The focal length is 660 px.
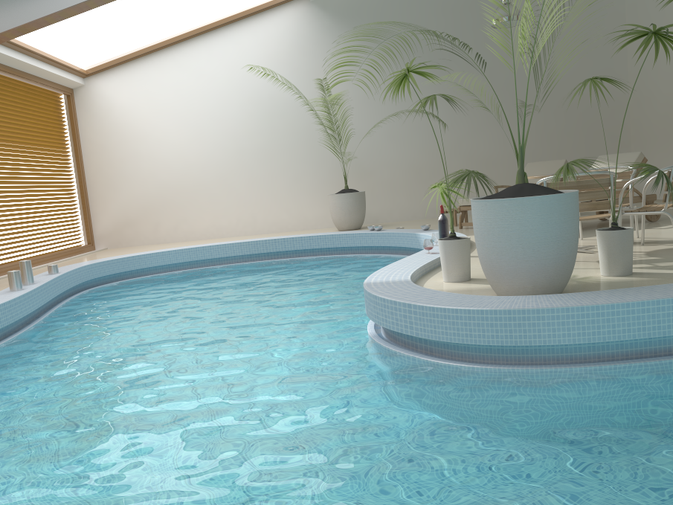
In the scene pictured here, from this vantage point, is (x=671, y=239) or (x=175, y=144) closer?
(x=671, y=239)

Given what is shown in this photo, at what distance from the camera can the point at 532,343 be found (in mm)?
3505

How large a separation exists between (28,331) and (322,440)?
431 cm

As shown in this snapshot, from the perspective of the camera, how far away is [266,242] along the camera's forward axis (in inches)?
399

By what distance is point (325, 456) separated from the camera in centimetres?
265

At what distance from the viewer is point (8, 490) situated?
2614 mm

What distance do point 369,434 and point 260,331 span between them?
7.95 feet

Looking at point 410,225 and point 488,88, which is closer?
point 410,225

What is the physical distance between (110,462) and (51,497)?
1.02 ft

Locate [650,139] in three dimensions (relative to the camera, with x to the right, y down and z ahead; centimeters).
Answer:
(549, -198, 1155)

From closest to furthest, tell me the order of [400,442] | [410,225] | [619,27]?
1. [400,442]
2. [410,225]
3. [619,27]

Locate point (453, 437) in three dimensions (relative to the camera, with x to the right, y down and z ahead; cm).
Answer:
(48, 77, 272)

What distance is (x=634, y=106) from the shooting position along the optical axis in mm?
12037

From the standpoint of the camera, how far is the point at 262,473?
100 inches

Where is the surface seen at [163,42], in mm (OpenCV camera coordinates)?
(-3143, -3815, 12032)

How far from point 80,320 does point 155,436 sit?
148 inches

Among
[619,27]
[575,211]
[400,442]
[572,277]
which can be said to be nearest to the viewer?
[400,442]

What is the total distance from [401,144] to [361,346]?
8.47 meters

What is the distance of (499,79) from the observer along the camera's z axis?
40.1 ft

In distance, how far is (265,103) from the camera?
1227 centimetres

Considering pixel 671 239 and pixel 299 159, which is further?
pixel 299 159

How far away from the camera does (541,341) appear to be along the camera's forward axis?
11.5 feet

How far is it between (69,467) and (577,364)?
8.37 ft
